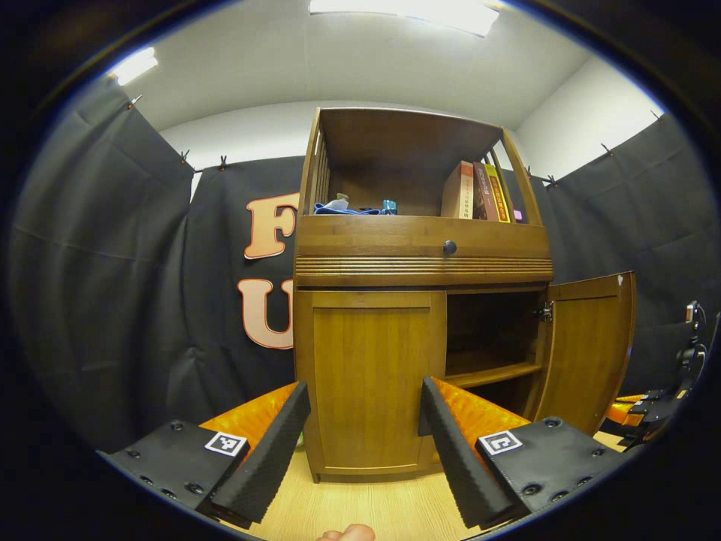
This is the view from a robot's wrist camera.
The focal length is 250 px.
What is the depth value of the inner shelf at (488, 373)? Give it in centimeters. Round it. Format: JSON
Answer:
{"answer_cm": 45}
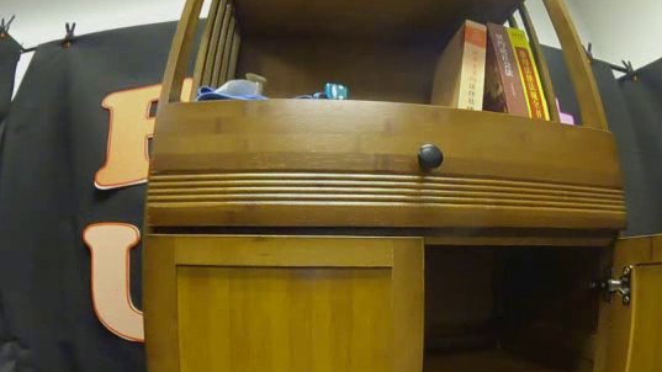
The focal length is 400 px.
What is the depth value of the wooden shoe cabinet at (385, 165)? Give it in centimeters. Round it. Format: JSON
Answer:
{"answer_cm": 39}
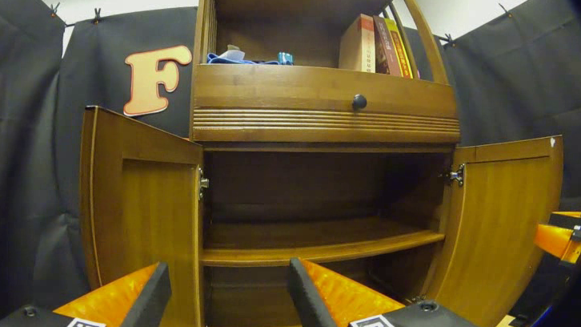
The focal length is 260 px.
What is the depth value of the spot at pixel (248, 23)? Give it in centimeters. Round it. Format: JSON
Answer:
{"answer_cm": 27}
